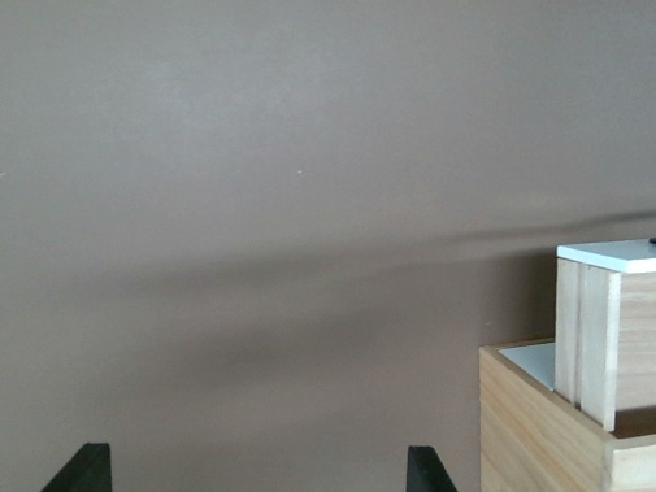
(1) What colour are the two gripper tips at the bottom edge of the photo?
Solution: Black
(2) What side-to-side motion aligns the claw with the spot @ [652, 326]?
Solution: It's 30.7 cm right.
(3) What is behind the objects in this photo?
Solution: A plain, greyish-brown wall
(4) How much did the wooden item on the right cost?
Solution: Can't tell from the photo
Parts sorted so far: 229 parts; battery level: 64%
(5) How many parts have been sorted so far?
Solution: 229 parts
